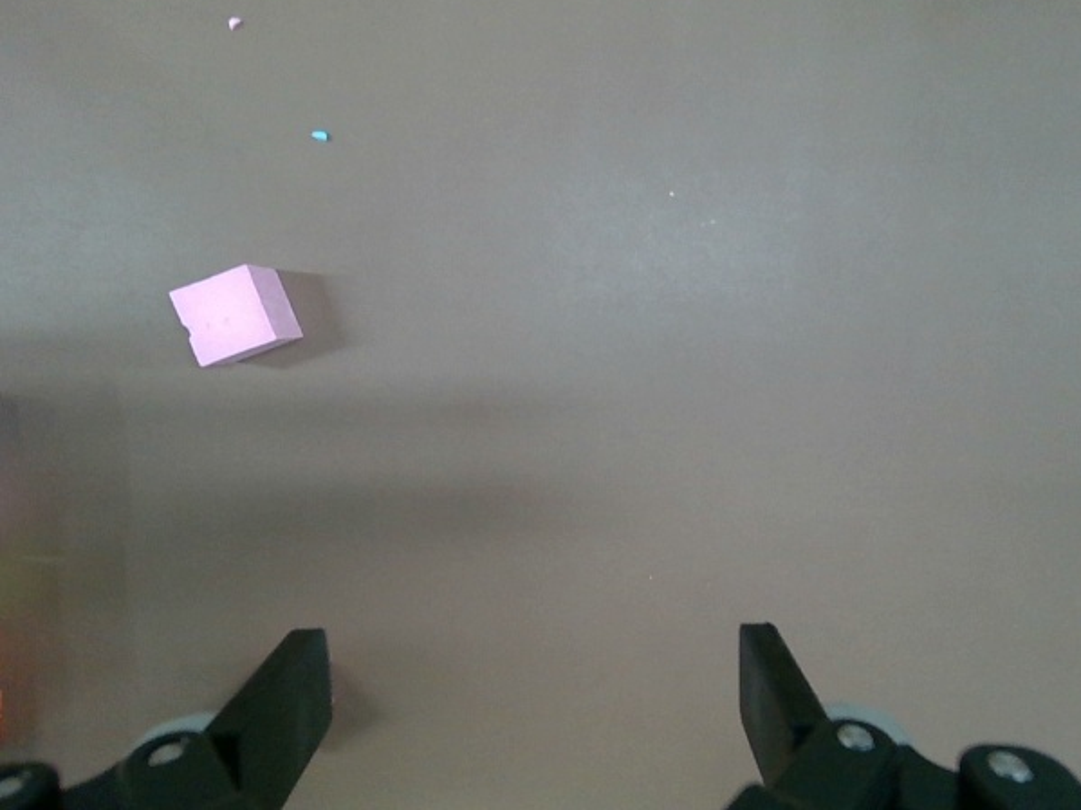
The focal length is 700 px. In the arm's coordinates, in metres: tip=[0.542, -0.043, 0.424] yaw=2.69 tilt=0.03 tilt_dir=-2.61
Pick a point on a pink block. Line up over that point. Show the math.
Pink block: at (239, 314)
Going straight down, the gripper lands at: (557, 403)
Gap right in the image ~ -0.234 m
Gap up in the image ~ 0.078 m
Image right, in the arm's axes = (cos(yaw), sin(yaw)) = (cos(2.69), sin(2.69)) = (-0.900, 0.436)
Image up, in the arm's axes = (-sin(yaw), cos(yaw)) = (-0.436, -0.900)
Move = gap right * image right + gap up * image up = -0.234 * (-0.900, 0.436) + 0.078 * (-0.436, -0.900) = (0.177, -0.172) m
Goal = tip + move = (0.542, -0.043) + (0.177, -0.172) = (0.719, -0.215) m
Length of the move = sqrt(0.177**2 + (-0.172)**2) = 0.247 m
Lined up before the move (within 0.02 m)? 0.247 >= 0.02, so no
